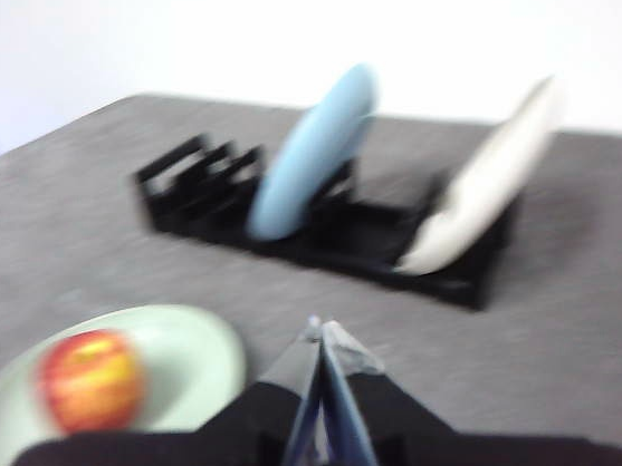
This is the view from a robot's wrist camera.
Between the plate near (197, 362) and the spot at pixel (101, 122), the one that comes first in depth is the plate near (197, 362).
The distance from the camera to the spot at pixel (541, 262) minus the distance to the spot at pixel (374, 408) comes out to forty centimetres.
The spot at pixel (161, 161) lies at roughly sixty centimetres from the camera.
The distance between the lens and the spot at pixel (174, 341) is forty-five centimetres.
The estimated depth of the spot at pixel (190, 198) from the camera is sixty-one centimetres.
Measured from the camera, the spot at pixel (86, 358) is thirty-six centimetres away.
